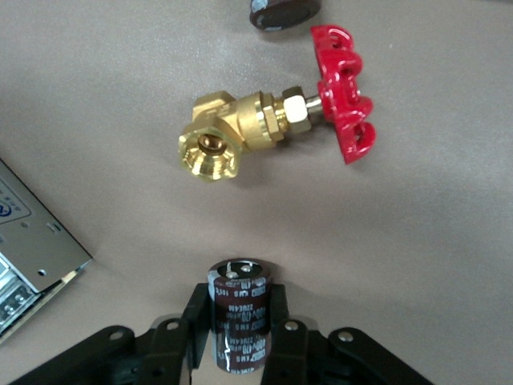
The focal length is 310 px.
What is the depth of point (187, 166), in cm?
12.3
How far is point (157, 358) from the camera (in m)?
0.09
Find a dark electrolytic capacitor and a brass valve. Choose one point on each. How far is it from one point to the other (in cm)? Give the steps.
Dark electrolytic capacitor: at (239, 282), depth ≈ 13.7 cm
Brass valve: at (228, 127), depth ≈ 11.8 cm
Gap across the image ≈ 6.4 cm
Depth gap = 13.7 - 11.8 = 1.9 cm
Total distance = √(gap across the image² + depth gap²) = √(6.4² + 1.9²) = 6.7 cm
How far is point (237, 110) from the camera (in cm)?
12.1
